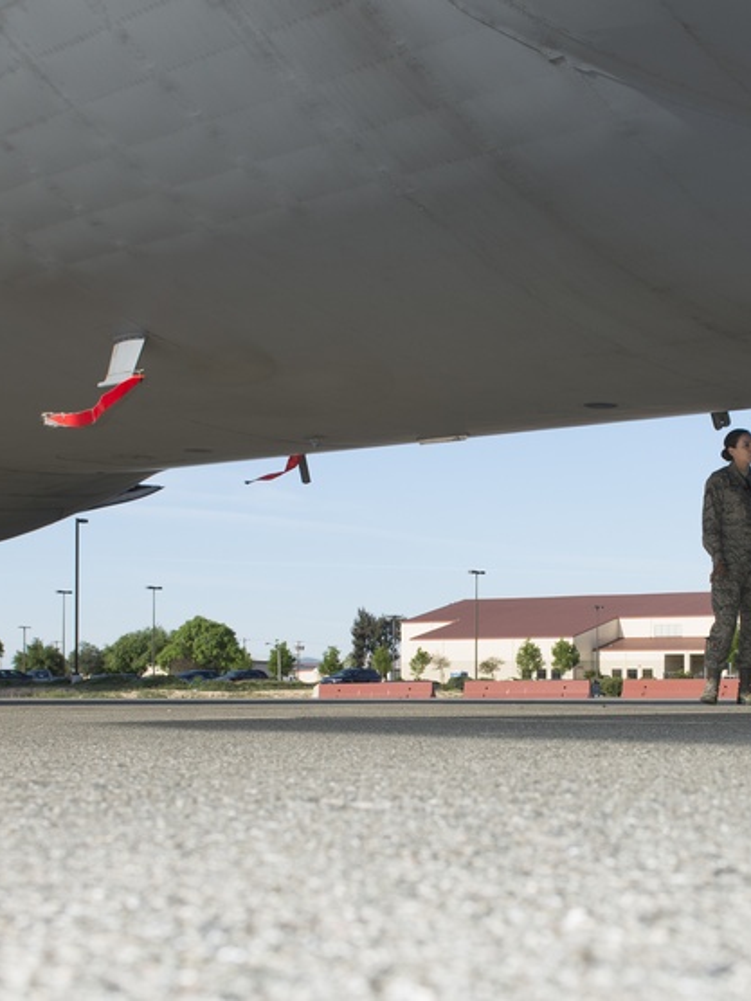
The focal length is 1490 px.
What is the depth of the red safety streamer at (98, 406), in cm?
532.8
